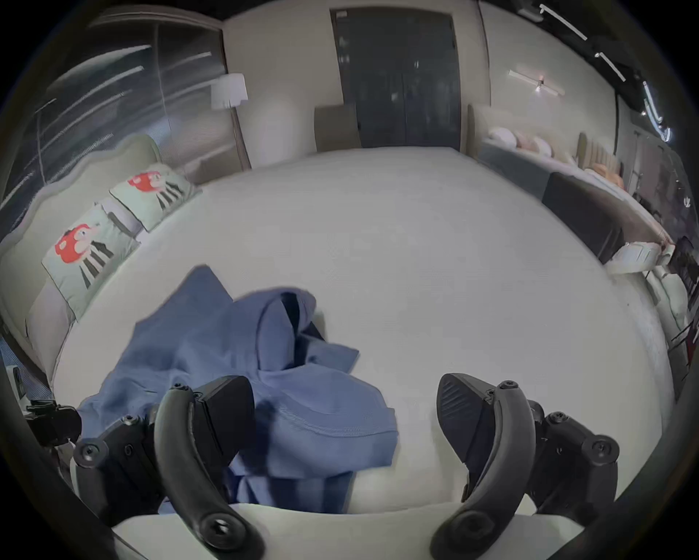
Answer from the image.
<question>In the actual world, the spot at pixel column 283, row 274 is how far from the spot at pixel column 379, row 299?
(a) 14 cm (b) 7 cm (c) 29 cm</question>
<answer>a</answer>
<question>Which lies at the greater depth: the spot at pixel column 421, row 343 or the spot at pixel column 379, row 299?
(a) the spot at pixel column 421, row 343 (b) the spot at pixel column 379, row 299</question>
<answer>b</answer>
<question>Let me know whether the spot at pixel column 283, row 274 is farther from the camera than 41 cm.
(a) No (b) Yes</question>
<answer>a</answer>
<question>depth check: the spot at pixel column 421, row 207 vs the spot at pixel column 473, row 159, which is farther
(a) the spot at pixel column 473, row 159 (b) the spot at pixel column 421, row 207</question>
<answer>a</answer>
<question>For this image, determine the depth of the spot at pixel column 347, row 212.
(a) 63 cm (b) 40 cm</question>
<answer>b</answer>
